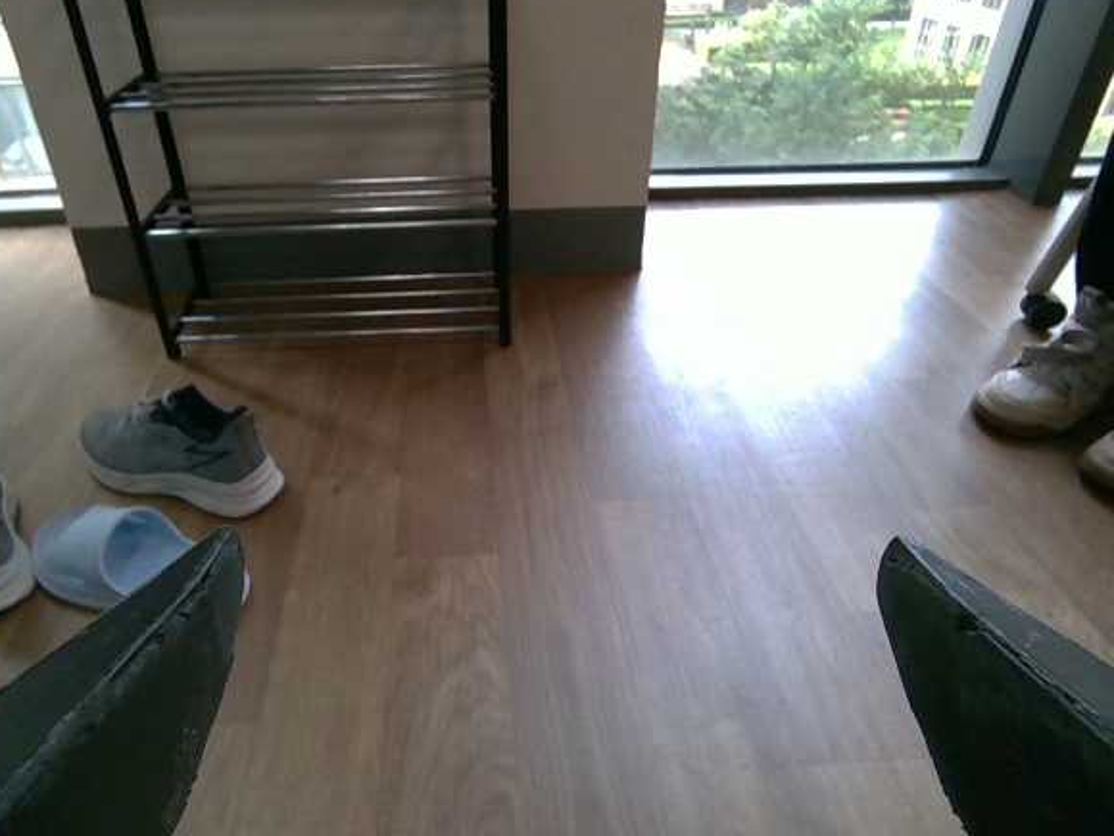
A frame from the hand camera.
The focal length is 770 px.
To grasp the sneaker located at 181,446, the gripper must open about 0.116 metres.
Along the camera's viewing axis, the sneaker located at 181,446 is 0.832 metres out.
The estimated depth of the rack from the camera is 1.249 metres.
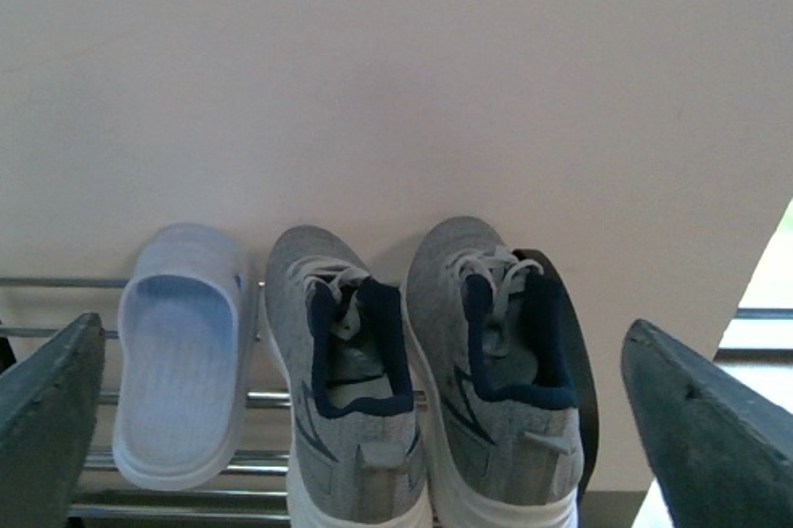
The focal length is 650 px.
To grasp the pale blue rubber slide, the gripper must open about 0.085 metres.
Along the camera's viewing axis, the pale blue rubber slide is 0.476 metres out.
